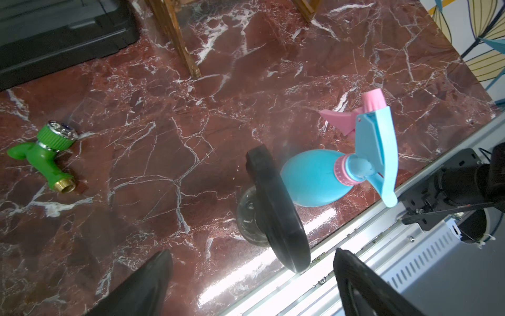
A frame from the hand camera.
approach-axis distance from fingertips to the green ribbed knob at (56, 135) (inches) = 7.4
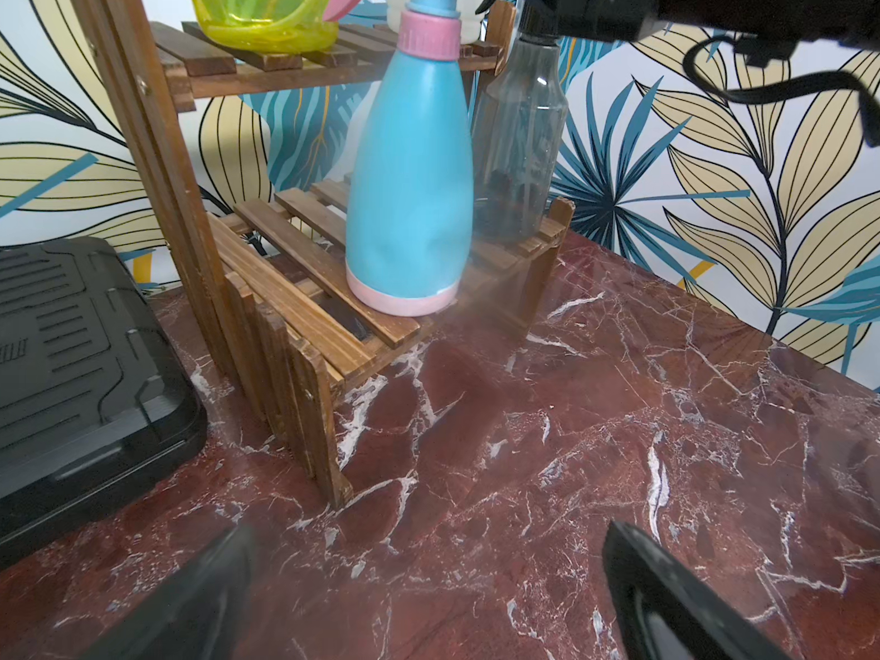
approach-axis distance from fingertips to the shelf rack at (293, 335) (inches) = 5.6
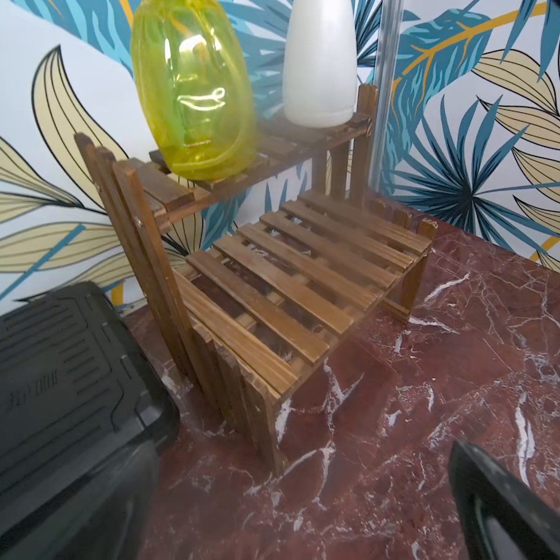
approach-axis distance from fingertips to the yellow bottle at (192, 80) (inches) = 7.1
